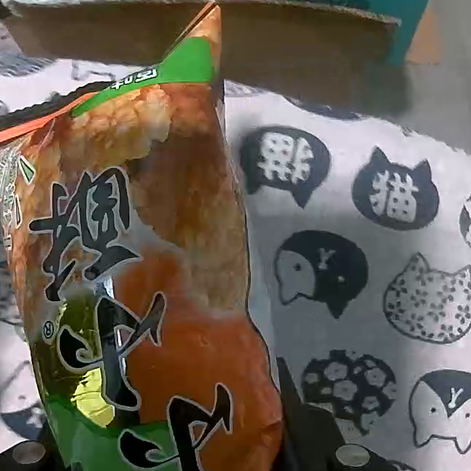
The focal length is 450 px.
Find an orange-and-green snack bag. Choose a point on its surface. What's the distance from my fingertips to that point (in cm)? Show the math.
Where the fingertips would meet: at (195, 381), depth ~ 12.9 cm
Orange-and-green snack bag: at (138, 310), depth ~ 7.5 cm
Ahead = object depth - fingertip depth = 7.5 - 12.9 = -5.4 cm
Right of the fingertips ~ -1.0 cm
Down from the fingertips ~ -2.8 cm
Straight-line distance = sqrt(ahead**2 + right**2 + down**2) = sqrt((-5.4)**2 + (-1.0)**2 + (-2.8)**2) = 6.2 cm
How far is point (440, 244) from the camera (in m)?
0.172
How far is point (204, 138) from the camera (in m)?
0.082
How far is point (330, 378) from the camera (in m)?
0.178
